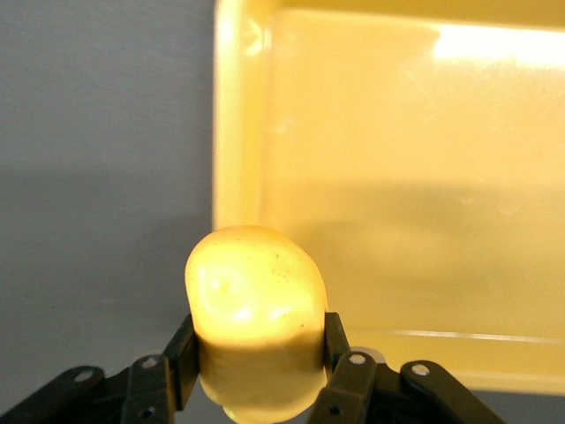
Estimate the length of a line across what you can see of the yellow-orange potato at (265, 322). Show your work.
Actual span ≈ 5.5 cm
Opposite edges: (196, 334), (325, 313)
Apparent span = √((325 - 196)² + (334 - 313)²) = 131 px
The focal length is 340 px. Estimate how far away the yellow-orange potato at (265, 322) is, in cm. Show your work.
Distance from the camera = focal length · actual span / apparent span = 340 · 5.5 / 131 = 14.3 cm
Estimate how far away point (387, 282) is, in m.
0.247
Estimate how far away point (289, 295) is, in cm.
13.9
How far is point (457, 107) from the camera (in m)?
0.214
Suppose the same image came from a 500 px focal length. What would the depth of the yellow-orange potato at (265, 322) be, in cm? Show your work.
Distance from the camera = focal length · actual span / apparent span = 500 · 5.5 / 131 = 21.0 cm
